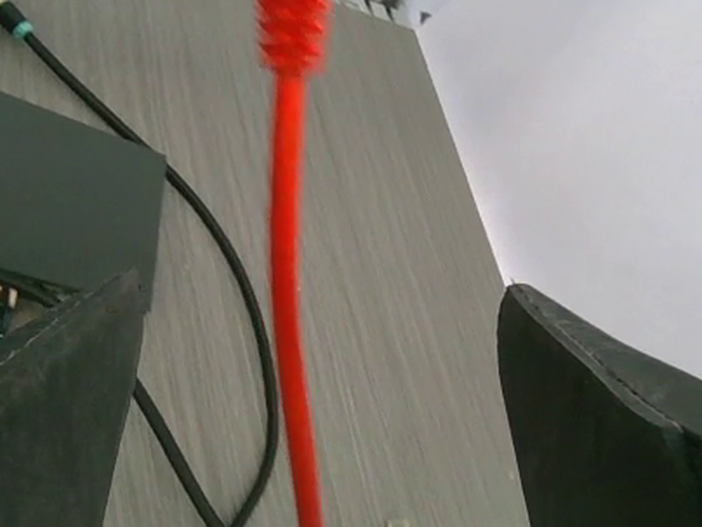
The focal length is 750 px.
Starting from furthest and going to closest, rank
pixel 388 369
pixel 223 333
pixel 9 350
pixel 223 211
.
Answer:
pixel 388 369, pixel 223 211, pixel 223 333, pixel 9 350

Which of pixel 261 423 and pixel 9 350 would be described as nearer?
pixel 9 350

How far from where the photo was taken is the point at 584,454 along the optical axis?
100mm

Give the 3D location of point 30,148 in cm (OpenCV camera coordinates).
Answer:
(-16.6, -5.9, 37.8)

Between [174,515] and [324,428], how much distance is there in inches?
4.45

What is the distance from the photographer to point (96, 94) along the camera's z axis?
1.479 feet

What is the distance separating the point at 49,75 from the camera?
0.436 m

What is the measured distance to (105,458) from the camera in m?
0.129

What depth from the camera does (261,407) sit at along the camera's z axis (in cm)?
44.1

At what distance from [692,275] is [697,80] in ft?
0.482

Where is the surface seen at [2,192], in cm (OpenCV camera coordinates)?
(-17.1, -3.5, 36.0)

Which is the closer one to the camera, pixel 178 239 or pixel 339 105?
pixel 178 239

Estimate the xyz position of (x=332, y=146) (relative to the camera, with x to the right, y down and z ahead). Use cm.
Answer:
(-1.5, -9.1, 58.3)

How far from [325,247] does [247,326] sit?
0.322 ft

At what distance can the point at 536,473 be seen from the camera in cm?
12.2

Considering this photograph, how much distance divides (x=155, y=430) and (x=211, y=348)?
6.6 centimetres

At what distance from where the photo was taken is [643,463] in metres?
0.082

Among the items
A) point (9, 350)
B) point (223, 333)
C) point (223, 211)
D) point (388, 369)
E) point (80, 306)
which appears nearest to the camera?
point (9, 350)

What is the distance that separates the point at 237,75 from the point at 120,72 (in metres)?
0.097

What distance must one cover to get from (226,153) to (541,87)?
0.312 metres

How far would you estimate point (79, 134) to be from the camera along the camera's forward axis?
0.401m

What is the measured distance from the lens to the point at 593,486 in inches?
3.85

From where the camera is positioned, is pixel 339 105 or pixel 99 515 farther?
pixel 339 105
